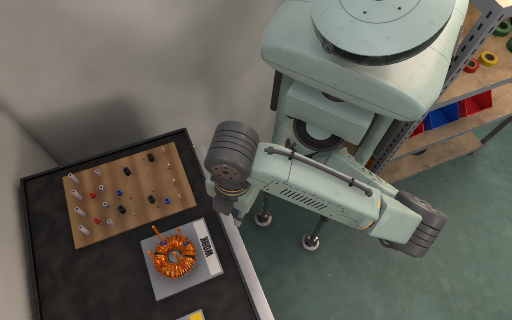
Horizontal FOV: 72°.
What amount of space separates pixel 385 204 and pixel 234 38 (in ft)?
2.667

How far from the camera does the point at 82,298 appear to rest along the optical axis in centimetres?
80.8

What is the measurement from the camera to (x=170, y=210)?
91.1 cm

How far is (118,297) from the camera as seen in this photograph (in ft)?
2.667

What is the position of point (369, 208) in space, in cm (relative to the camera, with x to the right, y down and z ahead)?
(17.3, 7.4, 53.3)

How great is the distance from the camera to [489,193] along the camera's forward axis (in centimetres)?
206.2

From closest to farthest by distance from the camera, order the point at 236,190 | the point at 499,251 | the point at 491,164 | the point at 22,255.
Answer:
the point at 236,190
the point at 22,255
the point at 499,251
the point at 491,164

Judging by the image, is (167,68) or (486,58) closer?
(167,68)

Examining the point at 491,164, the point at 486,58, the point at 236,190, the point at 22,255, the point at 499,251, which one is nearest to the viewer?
the point at 236,190

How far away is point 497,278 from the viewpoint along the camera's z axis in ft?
5.994

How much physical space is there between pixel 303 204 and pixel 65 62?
2.670ft

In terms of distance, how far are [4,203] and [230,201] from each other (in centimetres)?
61.3

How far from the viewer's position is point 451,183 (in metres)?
2.082

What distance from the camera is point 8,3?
2.588 ft

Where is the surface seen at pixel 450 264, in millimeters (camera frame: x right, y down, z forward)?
(1029, 553, 1851)

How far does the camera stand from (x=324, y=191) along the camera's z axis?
0.511m

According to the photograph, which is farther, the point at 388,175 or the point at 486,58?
the point at 388,175

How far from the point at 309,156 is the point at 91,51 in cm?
66.9

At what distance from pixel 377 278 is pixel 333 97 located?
133.3 centimetres

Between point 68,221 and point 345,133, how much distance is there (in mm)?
726

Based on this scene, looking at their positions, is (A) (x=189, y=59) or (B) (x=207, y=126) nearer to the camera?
(A) (x=189, y=59)

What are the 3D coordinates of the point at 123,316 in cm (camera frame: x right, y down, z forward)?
(-30.1, 35.5, 79.4)

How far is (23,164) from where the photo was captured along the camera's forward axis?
1020mm
